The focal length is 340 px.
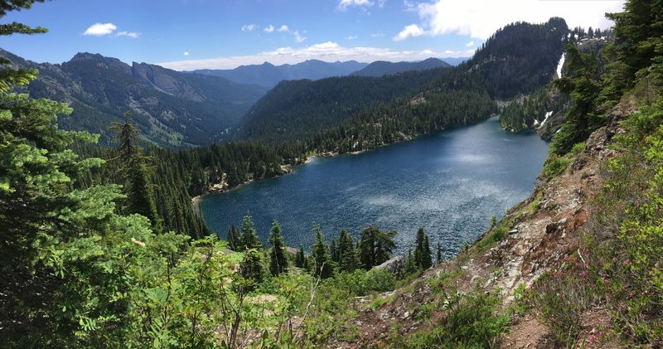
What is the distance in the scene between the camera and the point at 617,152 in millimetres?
16609

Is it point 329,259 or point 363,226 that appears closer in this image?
point 329,259

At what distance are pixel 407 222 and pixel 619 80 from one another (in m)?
51.5

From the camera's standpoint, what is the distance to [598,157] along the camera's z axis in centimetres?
1861

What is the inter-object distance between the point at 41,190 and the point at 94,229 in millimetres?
1809

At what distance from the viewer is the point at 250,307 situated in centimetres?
680

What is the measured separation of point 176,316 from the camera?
6.58 m

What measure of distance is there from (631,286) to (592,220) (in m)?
3.72

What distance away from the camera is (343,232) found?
206 ft

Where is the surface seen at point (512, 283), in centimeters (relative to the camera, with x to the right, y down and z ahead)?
(687, 415, 1300)

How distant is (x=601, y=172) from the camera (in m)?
14.9

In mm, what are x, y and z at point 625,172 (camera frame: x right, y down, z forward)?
(9768, -55, 11398)

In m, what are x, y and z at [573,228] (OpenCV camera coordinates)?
(9.02, 2.00, 12.75)

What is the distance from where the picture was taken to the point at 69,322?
328 inches

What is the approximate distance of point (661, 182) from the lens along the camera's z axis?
766cm

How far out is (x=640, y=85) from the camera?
72.9ft

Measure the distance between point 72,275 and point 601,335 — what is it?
11.9 m

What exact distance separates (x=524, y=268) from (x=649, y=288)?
23.7ft

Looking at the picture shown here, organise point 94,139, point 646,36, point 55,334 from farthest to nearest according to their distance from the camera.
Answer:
point 646,36, point 94,139, point 55,334

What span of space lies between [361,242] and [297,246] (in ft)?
74.9

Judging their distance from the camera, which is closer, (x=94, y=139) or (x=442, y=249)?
(x=94, y=139)

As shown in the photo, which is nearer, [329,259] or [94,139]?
[94,139]

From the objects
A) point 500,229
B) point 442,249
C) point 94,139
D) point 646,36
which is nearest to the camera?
point 94,139
